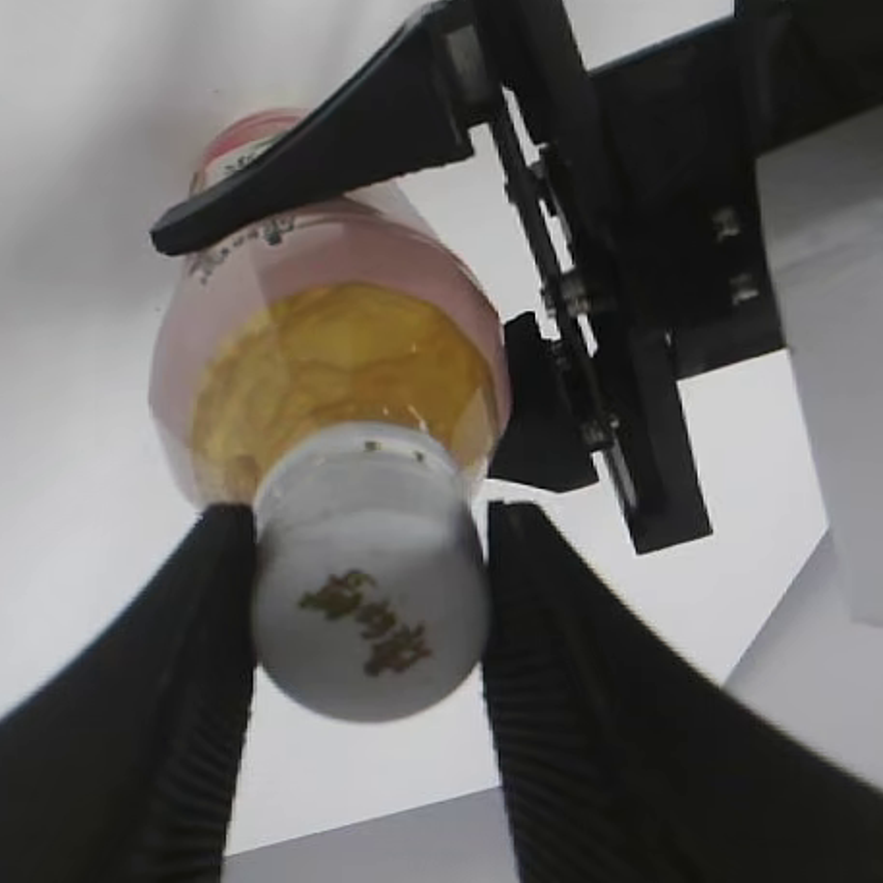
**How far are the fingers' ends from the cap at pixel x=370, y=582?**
Close to 0.6 in.

